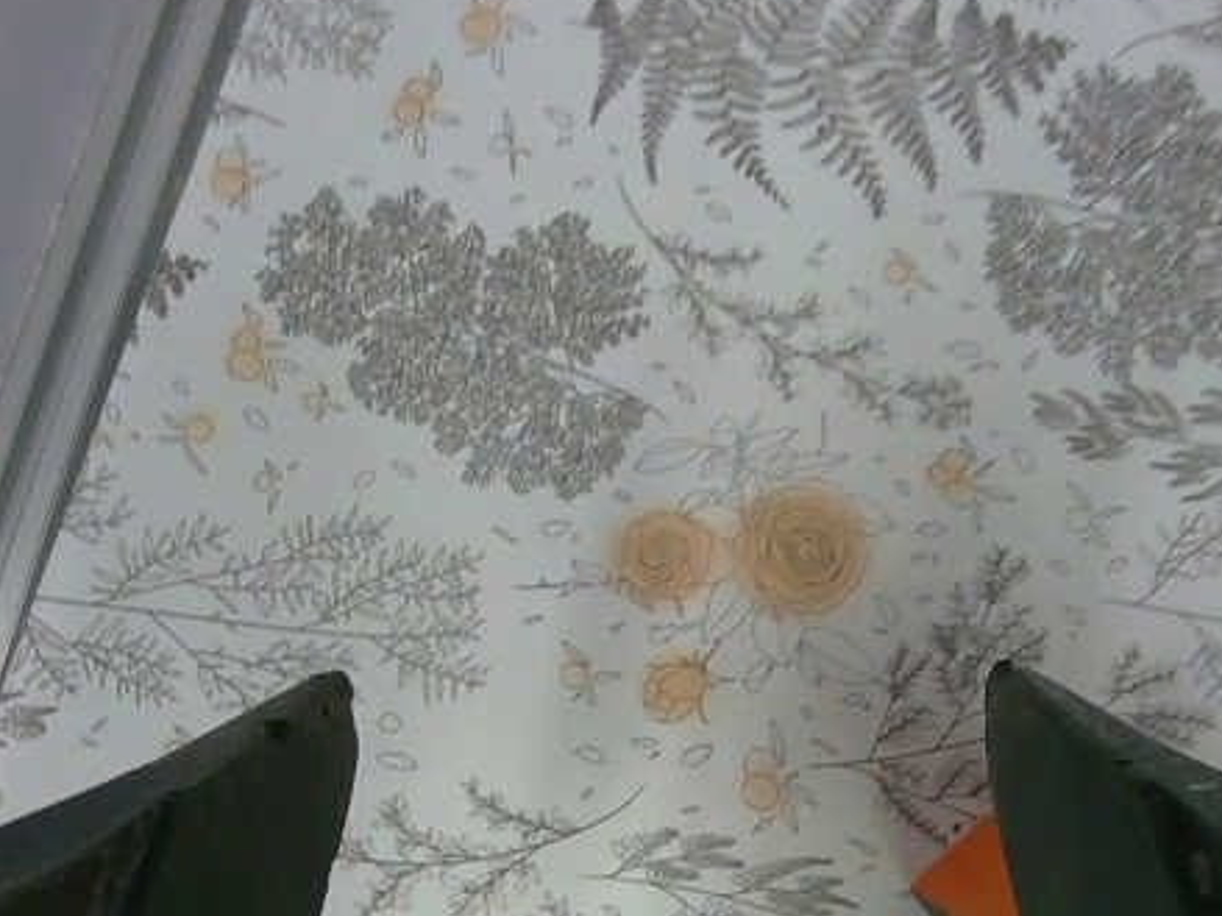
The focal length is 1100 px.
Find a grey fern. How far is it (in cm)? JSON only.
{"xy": [750, 45], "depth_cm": 35.1}
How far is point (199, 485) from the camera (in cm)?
32.6
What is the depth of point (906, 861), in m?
0.313
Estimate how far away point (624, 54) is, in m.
0.350
